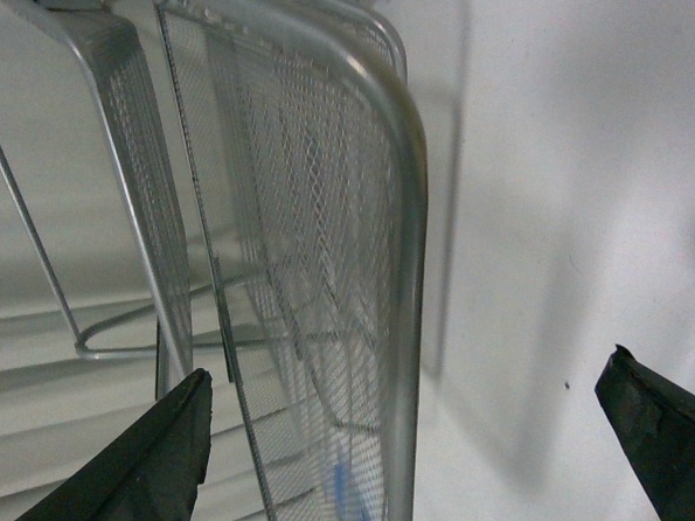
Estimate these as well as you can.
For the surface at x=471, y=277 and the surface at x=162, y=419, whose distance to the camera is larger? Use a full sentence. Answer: When the surface at x=471, y=277 and the surface at x=162, y=419 are compared by camera distance, the farther is the surface at x=471, y=277.
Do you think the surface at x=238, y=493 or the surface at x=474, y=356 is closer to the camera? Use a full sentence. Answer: For the surface at x=238, y=493 versus the surface at x=474, y=356, closer to the camera is the surface at x=474, y=356.
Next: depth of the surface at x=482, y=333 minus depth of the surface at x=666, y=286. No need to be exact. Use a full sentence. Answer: Measured from the camera, the surface at x=482, y=333 sits behind the surface at x=666, y=286 by 109 millimeters.
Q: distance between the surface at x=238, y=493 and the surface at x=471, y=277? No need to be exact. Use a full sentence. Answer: distance from the surface at x=238, y=493 to the surface at x=471, y=277 is roughly 633 millimeters
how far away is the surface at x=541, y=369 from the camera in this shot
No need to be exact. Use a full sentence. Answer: Seen from the camera, the surface at x=541, y=369 lies at a depth of 209 millimeters.
